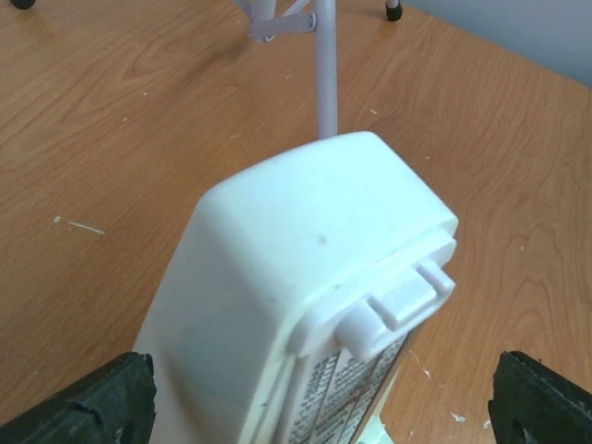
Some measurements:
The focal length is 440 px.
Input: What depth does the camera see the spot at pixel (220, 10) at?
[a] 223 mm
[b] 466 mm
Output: [b]
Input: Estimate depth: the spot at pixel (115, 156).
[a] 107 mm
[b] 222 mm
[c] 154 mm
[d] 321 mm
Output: [d]
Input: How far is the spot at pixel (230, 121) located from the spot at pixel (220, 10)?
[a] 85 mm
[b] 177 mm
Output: [b]
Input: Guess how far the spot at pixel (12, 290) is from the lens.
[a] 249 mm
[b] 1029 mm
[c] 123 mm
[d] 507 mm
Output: [a]
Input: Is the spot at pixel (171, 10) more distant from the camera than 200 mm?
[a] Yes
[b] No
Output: [a]
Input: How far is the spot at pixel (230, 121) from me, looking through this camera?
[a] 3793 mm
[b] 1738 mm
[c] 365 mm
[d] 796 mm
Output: [c]
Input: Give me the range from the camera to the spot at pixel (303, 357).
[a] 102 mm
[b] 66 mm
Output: [b]
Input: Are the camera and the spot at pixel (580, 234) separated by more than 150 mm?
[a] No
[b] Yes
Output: [b]
